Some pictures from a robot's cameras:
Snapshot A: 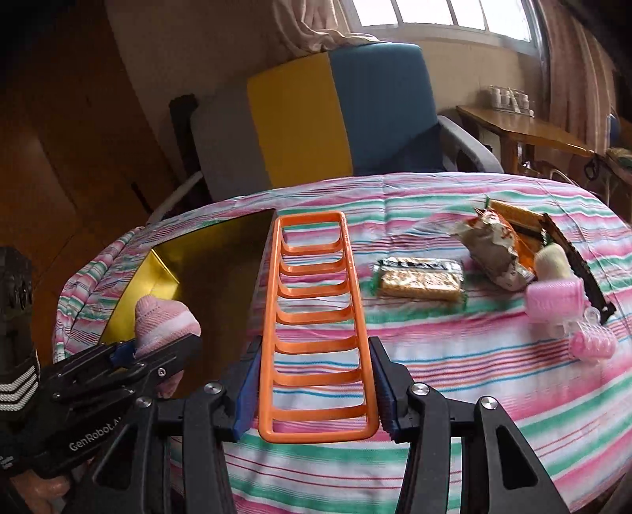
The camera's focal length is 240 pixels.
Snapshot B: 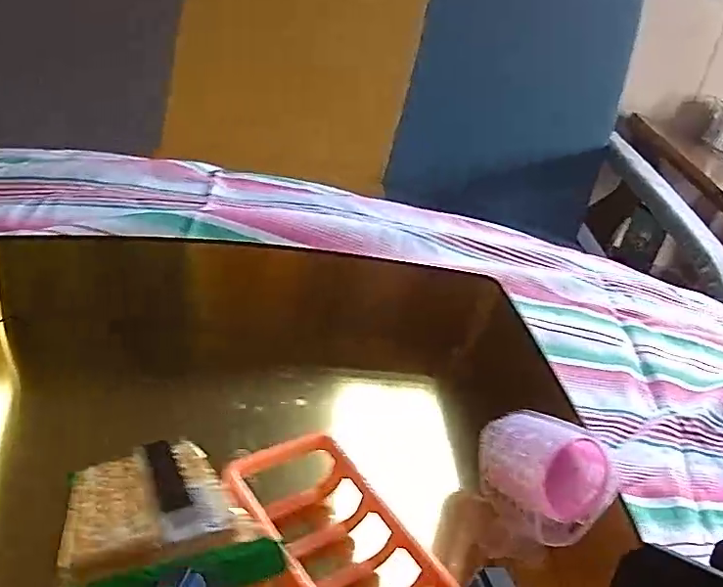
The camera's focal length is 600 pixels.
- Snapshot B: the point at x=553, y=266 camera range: 489 millimetres
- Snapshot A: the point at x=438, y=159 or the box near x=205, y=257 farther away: the point at x=438, y=159
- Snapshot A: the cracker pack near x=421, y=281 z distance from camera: 235 millimetres
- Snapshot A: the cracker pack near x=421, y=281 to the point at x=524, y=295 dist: 129 millimetres
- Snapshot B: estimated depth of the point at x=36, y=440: 230 millimetres
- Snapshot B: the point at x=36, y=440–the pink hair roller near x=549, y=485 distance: 213 millimetres
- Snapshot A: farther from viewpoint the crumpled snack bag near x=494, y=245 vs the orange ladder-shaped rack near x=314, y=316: the crumpled snack bag
